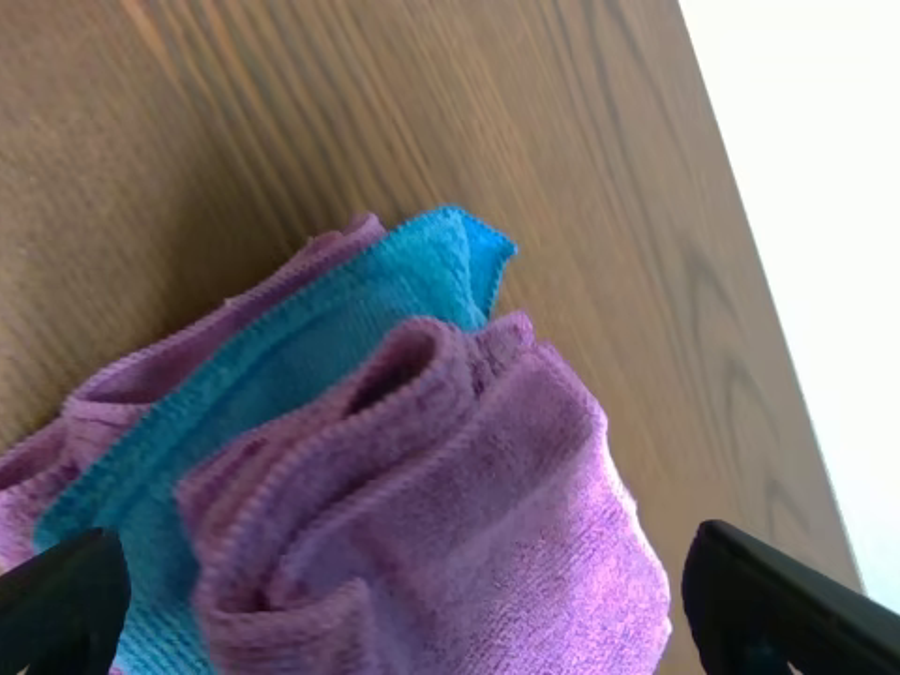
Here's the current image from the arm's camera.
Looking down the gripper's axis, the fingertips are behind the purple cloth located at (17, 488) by 4.0 cm.
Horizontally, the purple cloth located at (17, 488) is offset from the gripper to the left.
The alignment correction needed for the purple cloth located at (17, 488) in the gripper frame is 8.7 cm to the left and 2.1 cm down.
